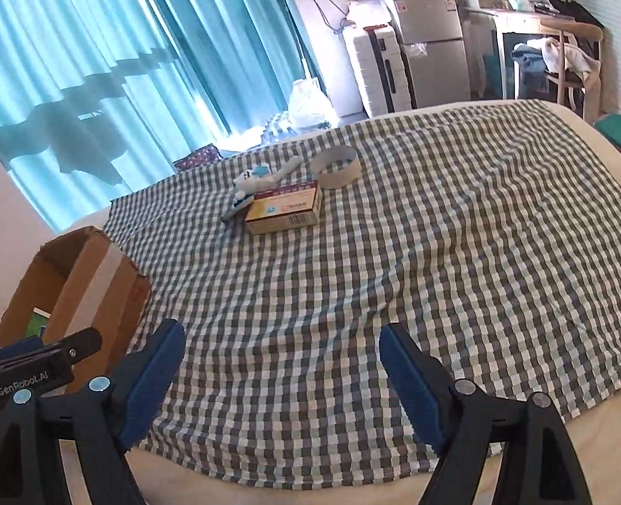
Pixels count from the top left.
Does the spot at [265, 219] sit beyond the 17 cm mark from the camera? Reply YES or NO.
YES
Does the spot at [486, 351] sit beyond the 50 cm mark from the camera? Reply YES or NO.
NO
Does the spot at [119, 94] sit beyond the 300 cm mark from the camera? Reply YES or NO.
NO
